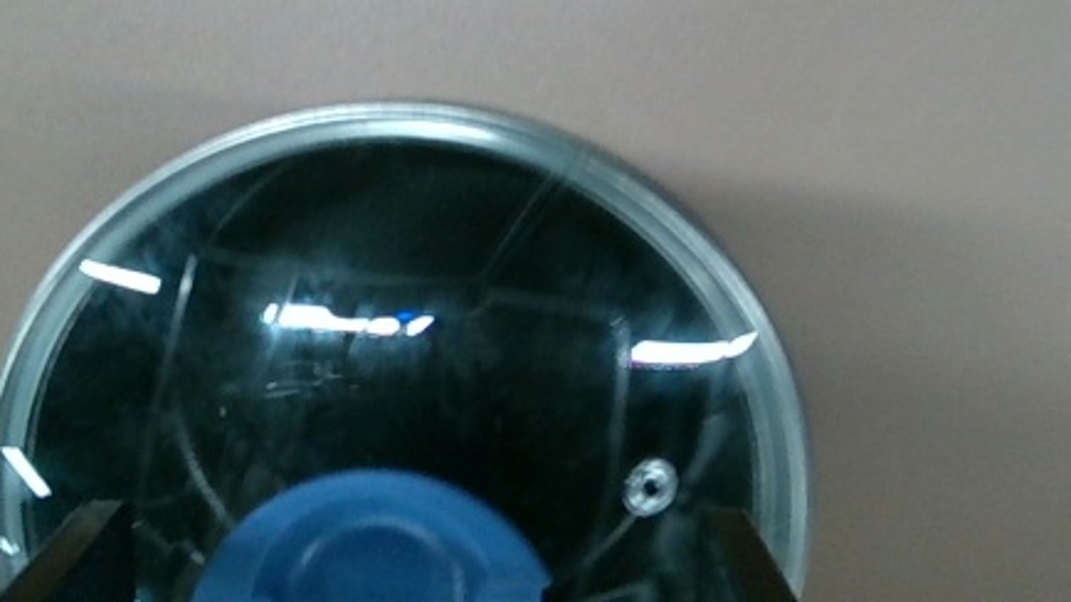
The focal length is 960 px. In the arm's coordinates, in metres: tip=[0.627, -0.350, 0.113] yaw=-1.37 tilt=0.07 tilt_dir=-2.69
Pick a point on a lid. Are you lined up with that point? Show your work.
Lid: pixel (430, 289)
Going straight down, the gripper lands at: (419, 525)
Offset right in the image ~ 0.001 m
Offset up in the image ~ 0.024 m
Image right, in the arm's axes = (cos(yaw), sin(yaw)) = (cos(-1.37), sin(-1.37)) = (0.199, -0.980)
Image up, in the arm's axes = (-sin(yaw), cos(yaw)) = (0.980, 0.199)
Move = offset right * image right + offset up * image up = 0.001 * (0.199, -0.980) + 0.024 * (0.980, 0.199) = (0.024, 0.004) m
Target = tip + move = (0.627, -0.350) + (0.024, 0.004) = (0.651, -0.346) m
Length of the move = sqrt(0.024**2 + 0.004**2) = 0.024 m
Lined up (within 0.02 m)? 0.024 >= 0.02, so no
